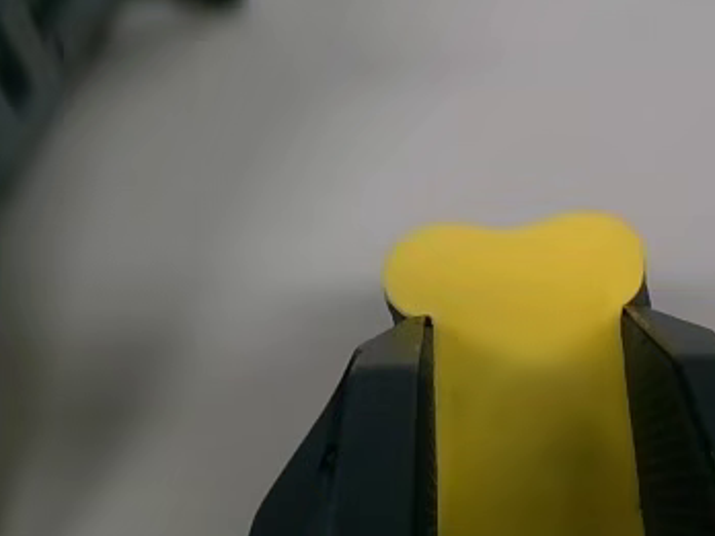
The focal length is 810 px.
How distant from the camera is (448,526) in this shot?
89 millimetres

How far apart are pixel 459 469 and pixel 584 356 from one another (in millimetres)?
21

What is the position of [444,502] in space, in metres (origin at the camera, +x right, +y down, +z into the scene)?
(0.010, 0.026, 0.090)

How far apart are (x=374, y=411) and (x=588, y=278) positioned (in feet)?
0.140

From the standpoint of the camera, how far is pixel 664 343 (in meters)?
0.081

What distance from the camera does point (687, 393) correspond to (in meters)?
0.071

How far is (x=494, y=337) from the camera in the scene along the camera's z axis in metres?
0.099

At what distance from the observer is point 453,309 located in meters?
0.102

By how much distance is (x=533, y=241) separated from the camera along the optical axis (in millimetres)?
107

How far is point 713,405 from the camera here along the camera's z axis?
6.8 cm

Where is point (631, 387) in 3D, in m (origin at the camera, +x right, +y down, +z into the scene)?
(0.032, 0.014, 0.092)

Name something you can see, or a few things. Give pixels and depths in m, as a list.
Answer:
- yellow eraser (518, 261): 0.105 m

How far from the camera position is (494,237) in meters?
0.108
